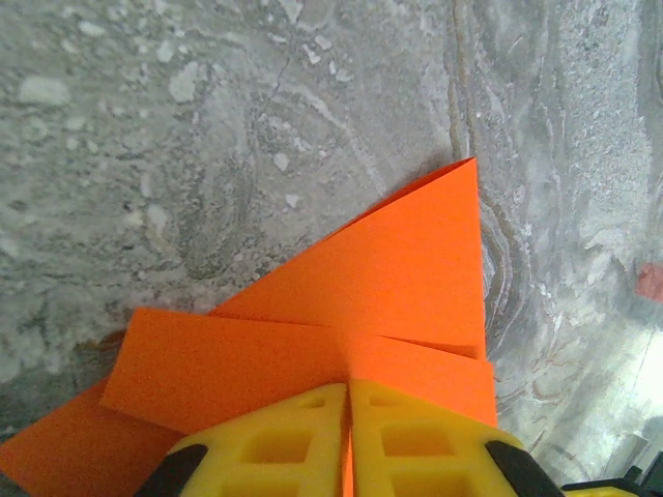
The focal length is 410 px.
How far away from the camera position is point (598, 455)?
0.313m

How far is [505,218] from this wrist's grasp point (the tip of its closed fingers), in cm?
6.9

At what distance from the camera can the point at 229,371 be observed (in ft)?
0.222

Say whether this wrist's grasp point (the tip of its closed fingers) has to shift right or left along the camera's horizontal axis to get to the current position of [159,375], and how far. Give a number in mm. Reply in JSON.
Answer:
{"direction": "left", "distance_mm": 28}

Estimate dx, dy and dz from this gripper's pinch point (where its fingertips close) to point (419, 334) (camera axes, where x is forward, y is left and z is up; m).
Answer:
(0.002, -0.018, 0.015)

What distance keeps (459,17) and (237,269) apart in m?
0.067

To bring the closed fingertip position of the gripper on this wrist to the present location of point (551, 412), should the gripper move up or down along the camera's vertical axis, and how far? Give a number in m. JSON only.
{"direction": "down", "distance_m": 0.047}

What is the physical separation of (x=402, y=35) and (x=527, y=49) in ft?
0.149

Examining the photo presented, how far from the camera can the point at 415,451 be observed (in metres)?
0.071

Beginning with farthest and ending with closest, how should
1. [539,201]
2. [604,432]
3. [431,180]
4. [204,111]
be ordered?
[604,432] → [539,201] → [431,180] → [204,111]

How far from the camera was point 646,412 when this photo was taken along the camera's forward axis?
0.420 m

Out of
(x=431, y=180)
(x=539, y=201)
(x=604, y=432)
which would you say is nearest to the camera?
(x=431, y=180)

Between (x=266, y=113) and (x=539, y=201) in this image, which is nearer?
(x=266, y=113)

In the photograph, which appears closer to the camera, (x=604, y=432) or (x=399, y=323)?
(x=399, y=323)

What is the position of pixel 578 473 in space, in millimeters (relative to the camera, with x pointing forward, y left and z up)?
(288, -173, -161)

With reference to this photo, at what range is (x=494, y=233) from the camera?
11.5 cm

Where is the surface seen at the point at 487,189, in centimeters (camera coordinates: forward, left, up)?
(10.7, -4.0, 1.6)

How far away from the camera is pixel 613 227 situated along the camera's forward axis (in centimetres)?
18.1

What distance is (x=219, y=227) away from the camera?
62 mm

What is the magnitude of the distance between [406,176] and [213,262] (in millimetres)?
44

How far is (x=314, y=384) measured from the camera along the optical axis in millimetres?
79

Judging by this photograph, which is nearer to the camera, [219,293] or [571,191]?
[219,293]

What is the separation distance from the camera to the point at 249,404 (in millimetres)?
71

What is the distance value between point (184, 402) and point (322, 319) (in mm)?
28

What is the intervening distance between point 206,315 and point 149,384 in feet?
0.042

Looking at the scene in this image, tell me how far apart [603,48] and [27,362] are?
0.163 m

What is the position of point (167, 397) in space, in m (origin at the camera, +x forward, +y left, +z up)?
(0.062, 0.026, -0.023)
